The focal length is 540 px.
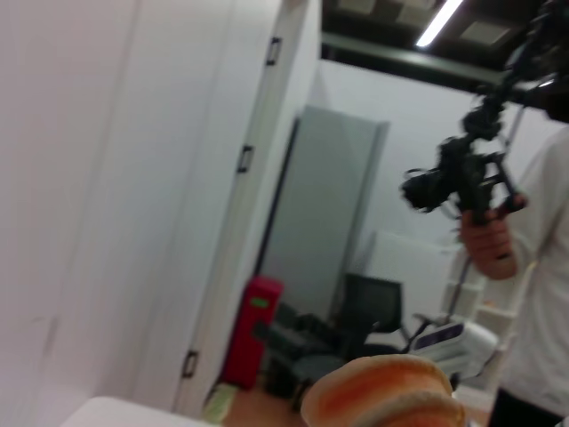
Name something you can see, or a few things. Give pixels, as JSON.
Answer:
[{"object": "ceiling lamp", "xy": [442, 20]}]

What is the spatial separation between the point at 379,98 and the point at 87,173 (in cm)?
267.6

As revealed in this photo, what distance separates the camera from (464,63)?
3.72 meters

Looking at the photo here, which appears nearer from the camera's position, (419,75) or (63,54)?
(63,54)

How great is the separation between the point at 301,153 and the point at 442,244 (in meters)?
0.96

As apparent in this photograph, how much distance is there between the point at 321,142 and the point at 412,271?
825 millimetres

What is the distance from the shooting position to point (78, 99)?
1.668 ft

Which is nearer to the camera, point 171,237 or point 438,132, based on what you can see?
point 171,237

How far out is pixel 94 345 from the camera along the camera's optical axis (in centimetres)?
73.0

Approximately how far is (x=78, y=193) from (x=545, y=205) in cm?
75.7

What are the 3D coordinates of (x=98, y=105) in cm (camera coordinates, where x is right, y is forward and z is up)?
(-18.3, 55.4, 11.2)

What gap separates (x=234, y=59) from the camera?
43.45 inches

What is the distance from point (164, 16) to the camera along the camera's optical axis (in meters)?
0.68

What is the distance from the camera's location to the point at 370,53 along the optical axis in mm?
3675

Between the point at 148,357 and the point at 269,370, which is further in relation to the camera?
the point at 269,370

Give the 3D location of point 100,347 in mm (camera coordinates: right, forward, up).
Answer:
(-246, 753, -182)

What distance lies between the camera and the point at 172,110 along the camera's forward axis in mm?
802

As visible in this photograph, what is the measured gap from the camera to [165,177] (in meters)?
0.85
